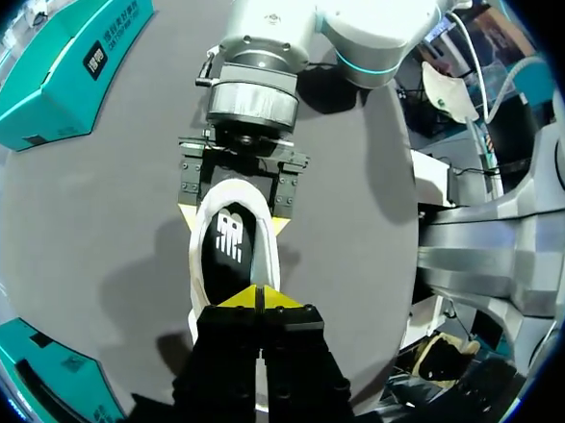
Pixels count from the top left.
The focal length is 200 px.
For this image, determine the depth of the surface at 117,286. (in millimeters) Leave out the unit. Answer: 202
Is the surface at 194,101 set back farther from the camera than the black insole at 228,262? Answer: Yes
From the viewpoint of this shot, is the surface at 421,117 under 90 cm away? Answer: No
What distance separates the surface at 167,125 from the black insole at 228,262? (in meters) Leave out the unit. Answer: 0.212
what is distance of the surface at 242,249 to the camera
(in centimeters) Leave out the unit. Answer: 22.0
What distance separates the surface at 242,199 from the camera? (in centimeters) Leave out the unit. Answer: 15.6
